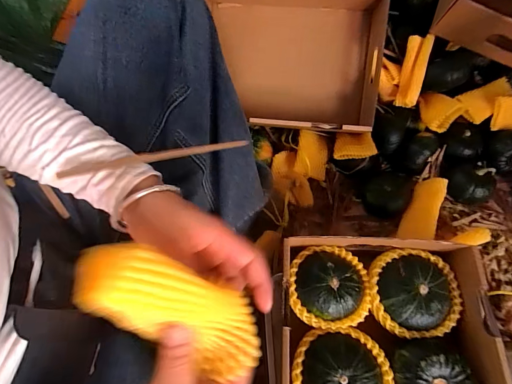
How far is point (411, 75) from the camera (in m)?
0.598
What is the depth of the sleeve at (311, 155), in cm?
61.1
